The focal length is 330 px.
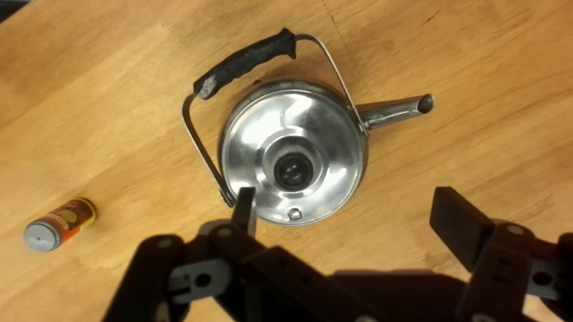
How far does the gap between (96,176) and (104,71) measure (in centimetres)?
9.6

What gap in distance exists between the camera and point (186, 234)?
31.9 cm

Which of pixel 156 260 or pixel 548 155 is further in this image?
pixel 548 155

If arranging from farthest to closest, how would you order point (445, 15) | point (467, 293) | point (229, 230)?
point (445, 15)
point (229, 230)
point (467, 293)

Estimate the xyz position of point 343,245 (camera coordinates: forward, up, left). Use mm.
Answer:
(323, -81, -55)

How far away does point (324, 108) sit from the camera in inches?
7.95

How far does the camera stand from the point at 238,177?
0.22 m

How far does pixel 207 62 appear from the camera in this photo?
0.908 ft

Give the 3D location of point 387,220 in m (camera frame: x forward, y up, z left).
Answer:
(0.316, -0.055, -0.096)

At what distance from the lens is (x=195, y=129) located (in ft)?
0.95

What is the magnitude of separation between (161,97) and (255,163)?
0.422ft

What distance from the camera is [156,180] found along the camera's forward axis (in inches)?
11.98

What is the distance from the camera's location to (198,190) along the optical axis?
307 mm

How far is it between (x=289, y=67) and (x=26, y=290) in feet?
1.14

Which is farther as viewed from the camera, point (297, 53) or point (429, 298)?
point (297, 53)

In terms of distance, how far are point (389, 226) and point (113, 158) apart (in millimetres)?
266

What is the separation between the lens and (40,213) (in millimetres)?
313
